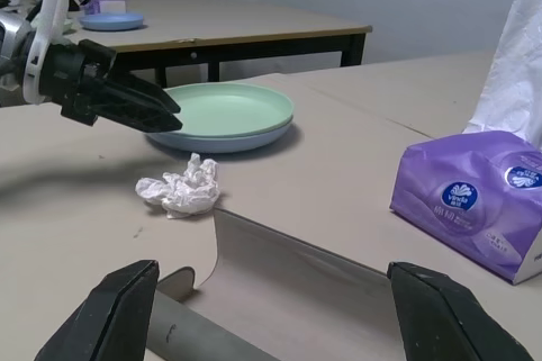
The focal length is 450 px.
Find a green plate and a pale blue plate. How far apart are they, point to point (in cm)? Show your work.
Green plate: at (216, 110), depth ≈ 59.6 cm
Pale blue plate: at (96, 21), depth ≈ 126.0 cm
Gap across the image ≈ 57.2 cm
Depth gap = 126.0 - 59.6 = 66.4 cm
Distance = √(gap across the image² + depth gap²) = √(57.2² + 66.4²) = 87.6 cm
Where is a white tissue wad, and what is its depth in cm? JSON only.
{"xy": [536, 97], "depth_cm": 31.9}
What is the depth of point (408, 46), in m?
1.696
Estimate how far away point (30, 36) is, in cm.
36.6
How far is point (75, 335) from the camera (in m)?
0.087
